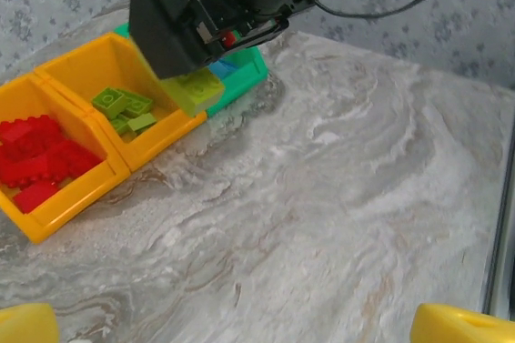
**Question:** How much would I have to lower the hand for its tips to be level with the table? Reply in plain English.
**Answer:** The drop is 9.1 in.

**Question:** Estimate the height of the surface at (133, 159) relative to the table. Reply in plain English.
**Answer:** Its height is 1.5 in.

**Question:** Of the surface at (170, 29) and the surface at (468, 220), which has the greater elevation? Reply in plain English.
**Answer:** It's the surface at (170, 29).

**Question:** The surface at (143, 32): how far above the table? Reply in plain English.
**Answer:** Its height is 8.5 in.

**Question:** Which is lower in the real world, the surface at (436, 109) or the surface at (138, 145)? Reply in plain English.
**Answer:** The surface at (436, 109) is lower.

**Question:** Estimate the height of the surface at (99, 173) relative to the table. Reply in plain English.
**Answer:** It's 1.6 in up.

